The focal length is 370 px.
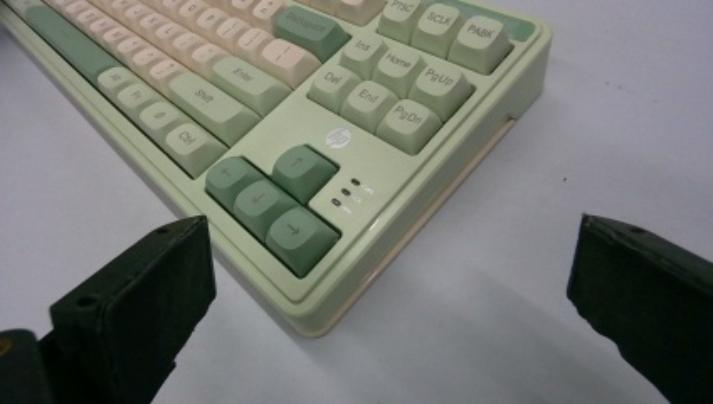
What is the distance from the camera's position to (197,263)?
0.267 ft

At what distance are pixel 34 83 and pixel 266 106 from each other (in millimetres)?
202

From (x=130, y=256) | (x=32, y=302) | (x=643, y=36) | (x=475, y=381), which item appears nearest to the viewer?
(x=130, y=256)

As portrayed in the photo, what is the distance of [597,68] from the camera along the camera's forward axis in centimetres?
17.3

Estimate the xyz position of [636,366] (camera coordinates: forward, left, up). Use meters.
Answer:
(0.070, -0.055, -0.032)

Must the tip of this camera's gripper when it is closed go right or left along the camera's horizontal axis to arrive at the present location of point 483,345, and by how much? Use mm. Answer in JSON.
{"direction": "right", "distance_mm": 31}

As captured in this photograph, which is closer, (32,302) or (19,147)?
(32,302)

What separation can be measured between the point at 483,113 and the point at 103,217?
0.172 metres

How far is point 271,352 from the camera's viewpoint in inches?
4.87

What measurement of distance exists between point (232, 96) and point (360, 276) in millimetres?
99

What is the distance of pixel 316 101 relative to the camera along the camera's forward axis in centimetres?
15.1

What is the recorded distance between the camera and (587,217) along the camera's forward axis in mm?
80

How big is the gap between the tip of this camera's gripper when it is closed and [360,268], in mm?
18

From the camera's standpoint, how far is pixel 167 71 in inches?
6.82

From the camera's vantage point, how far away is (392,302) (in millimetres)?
127

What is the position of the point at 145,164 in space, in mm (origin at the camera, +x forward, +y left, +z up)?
(153, 89, 16)

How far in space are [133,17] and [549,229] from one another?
24.0 centimetres

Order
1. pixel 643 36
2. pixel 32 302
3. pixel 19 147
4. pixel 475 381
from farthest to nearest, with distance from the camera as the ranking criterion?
1. pixel 19 147
2. pixel 643 36
3. pixel 32 302
4. pixel 475 381

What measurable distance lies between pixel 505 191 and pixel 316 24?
4.32 inches

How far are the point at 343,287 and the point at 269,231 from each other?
29mm

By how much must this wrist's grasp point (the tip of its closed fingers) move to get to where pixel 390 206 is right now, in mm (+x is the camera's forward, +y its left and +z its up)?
(9, -3, 5)

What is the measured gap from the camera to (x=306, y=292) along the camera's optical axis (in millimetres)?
112

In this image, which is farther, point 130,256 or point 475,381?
point 475,381

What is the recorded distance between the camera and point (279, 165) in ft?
0.426

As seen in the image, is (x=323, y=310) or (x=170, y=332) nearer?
(x=170, y=332)

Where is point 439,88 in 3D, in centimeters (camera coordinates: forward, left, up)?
(13.1, -3.0, 4.1)

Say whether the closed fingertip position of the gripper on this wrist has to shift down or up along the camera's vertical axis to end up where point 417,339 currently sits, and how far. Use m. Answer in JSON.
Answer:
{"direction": "down", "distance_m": 0.038}
